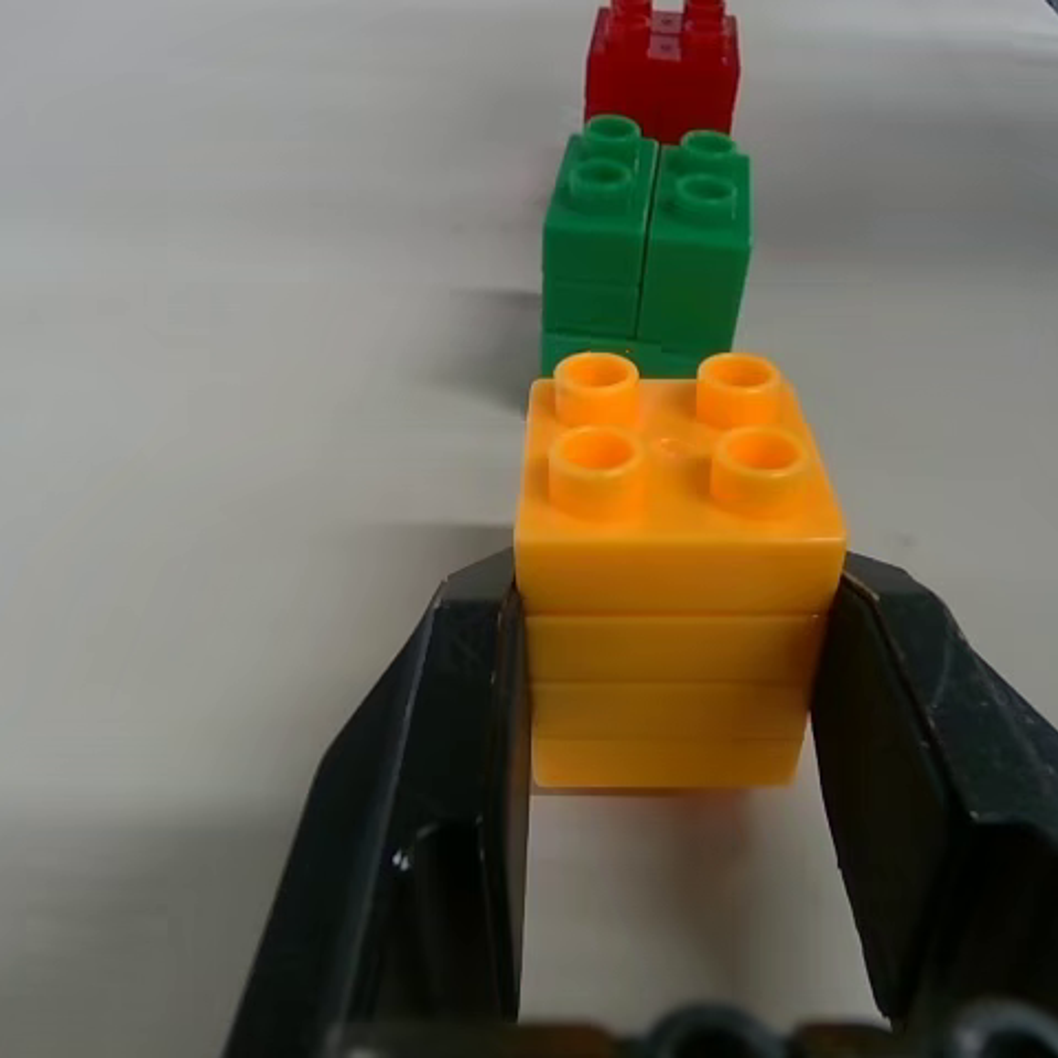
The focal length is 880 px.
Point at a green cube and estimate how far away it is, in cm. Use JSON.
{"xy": [598, 214], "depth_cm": 12.8}
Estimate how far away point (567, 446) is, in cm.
8.7
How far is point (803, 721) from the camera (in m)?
0.098
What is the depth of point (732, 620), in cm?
8.8
